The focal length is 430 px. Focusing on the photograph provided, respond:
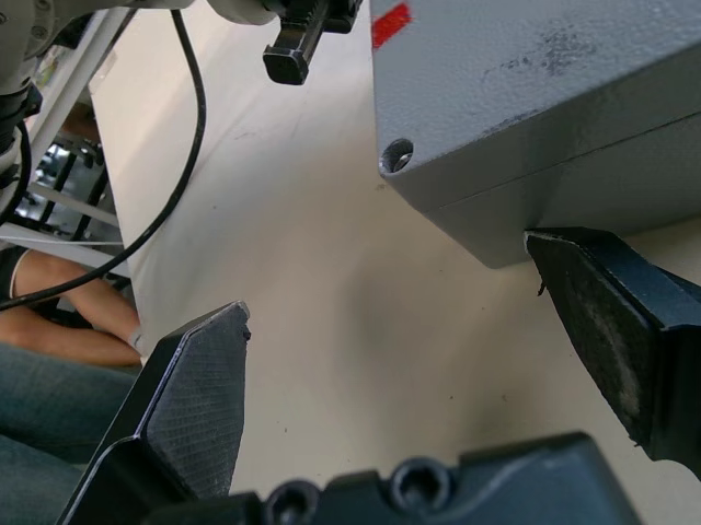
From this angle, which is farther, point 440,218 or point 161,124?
point 161,124

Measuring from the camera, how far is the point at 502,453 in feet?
0.166

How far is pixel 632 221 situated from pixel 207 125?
10.82 inches

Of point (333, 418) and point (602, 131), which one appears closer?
point (602, 131)

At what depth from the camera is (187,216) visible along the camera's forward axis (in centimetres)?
27.1

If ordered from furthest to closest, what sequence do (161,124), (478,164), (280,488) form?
1. (161,124)
2. (478,164)
3. (280,488)

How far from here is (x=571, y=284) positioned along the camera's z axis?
0.264 feet

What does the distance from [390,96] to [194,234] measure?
0.196 meters

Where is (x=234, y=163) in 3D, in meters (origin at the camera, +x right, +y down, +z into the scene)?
(-0.071, -0.058, 0.262)

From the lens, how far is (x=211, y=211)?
0.837ft

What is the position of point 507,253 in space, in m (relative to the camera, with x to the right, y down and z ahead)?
(0.040, -0.001, 0.110)

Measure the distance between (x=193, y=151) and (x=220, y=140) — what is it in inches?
1.01

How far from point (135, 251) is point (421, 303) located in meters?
0.229

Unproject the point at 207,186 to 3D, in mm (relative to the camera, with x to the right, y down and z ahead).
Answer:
(-91, -46, 270)

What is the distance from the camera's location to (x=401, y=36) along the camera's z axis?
0.097 m

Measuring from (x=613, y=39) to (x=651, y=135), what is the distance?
0.061 ft

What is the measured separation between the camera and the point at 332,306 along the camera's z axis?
0.159m

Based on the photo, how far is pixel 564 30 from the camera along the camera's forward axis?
69mm

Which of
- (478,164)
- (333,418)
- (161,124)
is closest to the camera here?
(478,164)

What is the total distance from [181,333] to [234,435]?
24mm

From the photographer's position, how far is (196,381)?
78 millimetres

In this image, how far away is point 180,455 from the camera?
68mm

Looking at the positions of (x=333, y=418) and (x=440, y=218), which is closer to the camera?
(x=440, y=218)
